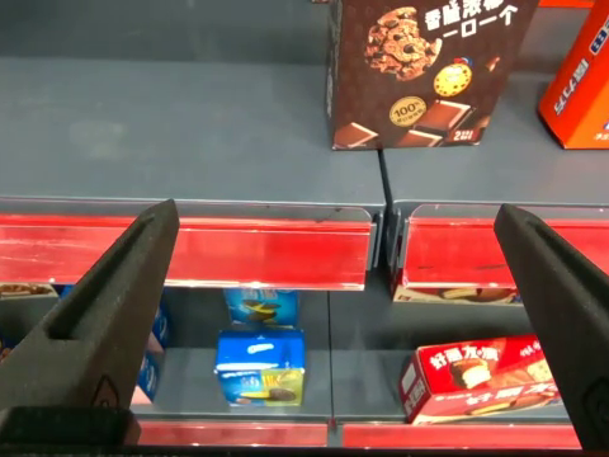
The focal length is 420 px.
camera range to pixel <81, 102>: 28 centimeters.
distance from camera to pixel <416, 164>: 24 centimeters.
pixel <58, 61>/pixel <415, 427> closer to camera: Pixel <58, 61>.
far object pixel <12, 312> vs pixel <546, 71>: Pixel <12, 312>.
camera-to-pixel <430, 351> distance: 49 centimeters.
